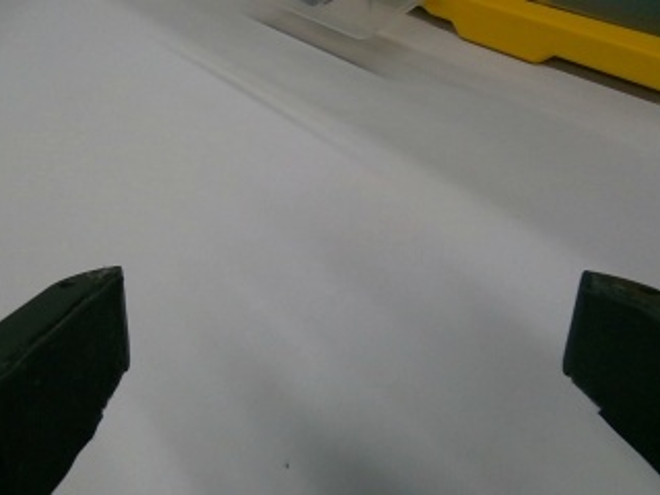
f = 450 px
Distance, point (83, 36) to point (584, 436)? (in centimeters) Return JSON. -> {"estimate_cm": 37.8}
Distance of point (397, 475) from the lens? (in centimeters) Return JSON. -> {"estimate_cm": 13.6}
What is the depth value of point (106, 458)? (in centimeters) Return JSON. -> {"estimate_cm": 14.2}
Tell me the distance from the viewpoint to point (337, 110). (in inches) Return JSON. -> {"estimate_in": 9.5}
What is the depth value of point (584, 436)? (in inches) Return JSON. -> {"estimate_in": 5.5}
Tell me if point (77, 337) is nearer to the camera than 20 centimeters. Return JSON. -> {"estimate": true}
